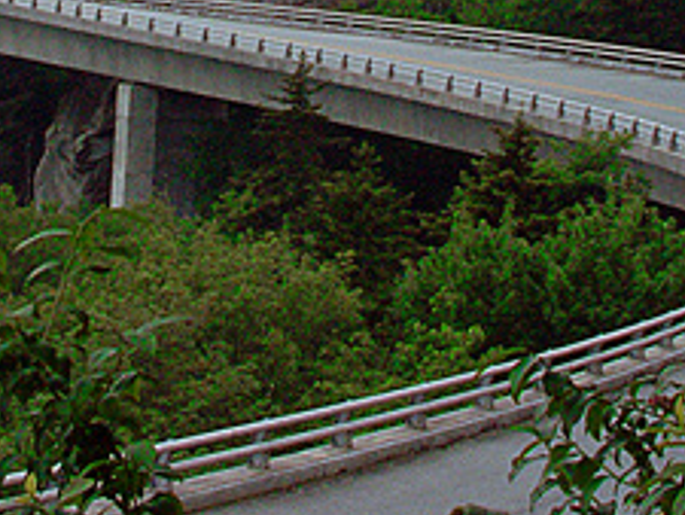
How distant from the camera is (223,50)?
54.0 metres

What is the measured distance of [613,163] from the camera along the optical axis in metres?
36.1

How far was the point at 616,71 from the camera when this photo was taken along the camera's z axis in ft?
175

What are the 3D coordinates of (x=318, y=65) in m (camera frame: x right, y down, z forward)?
(-0.74, -5.74, 49.95)

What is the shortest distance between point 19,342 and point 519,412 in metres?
18.0

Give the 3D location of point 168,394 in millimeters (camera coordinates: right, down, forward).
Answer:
(-2575, 2029, 24568)

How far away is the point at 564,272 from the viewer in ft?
91.5

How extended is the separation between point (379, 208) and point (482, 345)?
1259 cm

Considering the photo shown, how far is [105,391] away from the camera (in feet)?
9.04

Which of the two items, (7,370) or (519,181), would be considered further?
(519,181)

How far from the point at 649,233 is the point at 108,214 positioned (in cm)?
2928

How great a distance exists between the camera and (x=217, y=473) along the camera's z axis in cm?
1707

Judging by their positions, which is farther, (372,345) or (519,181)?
(519,181)

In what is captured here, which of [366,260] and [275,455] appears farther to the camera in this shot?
[366,260]

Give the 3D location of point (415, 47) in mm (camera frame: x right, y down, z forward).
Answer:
(2501, -7241, 57683)

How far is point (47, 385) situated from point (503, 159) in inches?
1308

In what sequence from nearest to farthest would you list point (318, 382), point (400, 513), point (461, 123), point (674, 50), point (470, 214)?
point (400, 513)
point (318, 382)
point (470, 214)
point (461, 123)
point (674, 50)

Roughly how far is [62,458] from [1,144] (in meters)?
71.9

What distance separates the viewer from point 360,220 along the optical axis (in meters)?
38.9

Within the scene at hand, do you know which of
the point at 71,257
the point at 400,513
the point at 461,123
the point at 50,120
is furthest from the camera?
the point at 50,120

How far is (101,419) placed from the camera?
2773mm

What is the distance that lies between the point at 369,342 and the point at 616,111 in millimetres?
18152

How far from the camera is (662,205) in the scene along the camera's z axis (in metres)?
40.3
